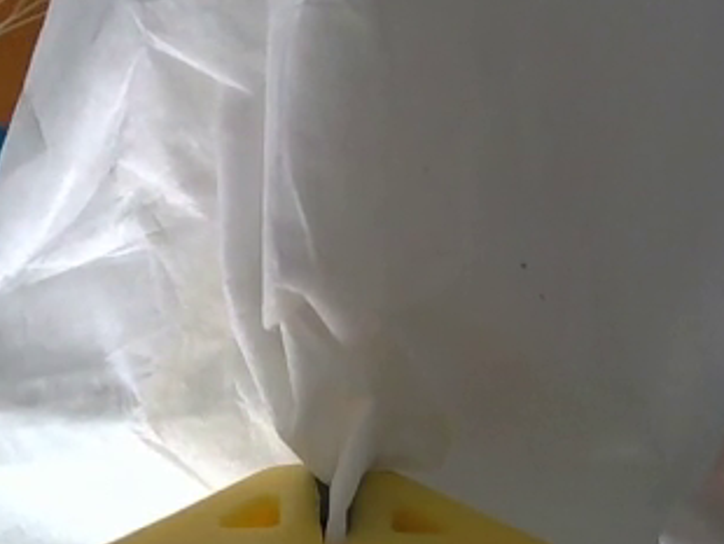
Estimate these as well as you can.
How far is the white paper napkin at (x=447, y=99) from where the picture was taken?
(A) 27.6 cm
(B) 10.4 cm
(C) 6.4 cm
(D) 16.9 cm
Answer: B
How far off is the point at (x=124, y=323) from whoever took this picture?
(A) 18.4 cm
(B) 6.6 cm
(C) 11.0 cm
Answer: C
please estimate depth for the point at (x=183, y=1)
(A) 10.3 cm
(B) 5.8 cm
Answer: A
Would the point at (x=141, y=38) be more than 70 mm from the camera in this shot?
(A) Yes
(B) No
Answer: A
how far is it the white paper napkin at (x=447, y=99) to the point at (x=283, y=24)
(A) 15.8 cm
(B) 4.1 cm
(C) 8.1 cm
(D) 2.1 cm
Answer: D
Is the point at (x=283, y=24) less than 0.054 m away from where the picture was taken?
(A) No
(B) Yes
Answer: A
